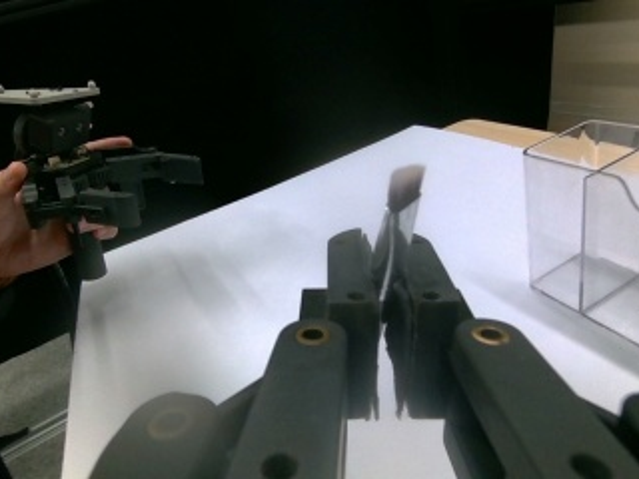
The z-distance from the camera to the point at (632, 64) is 51 in.
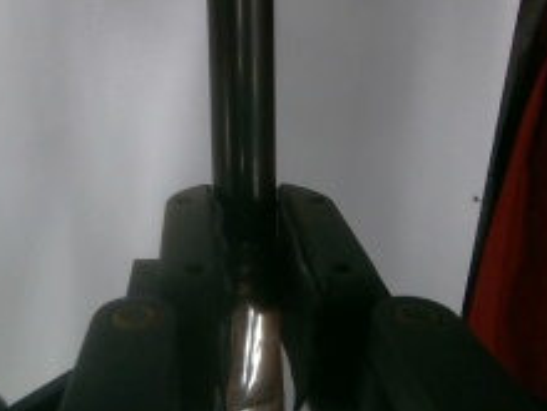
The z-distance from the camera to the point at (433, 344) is 3 in.
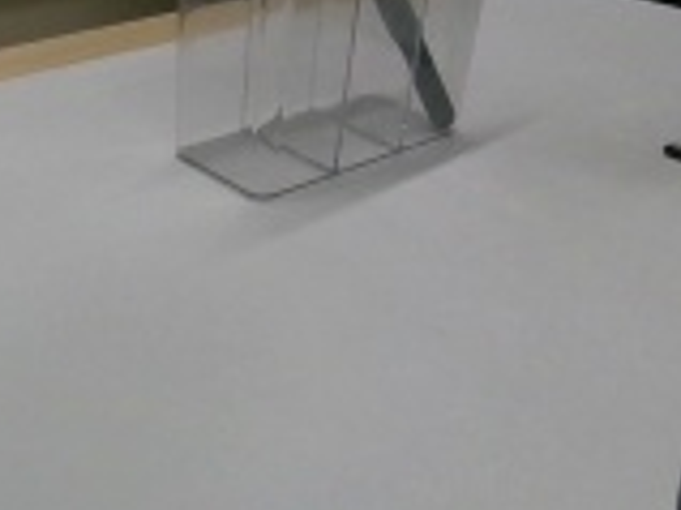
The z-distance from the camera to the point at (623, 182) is 17 in.
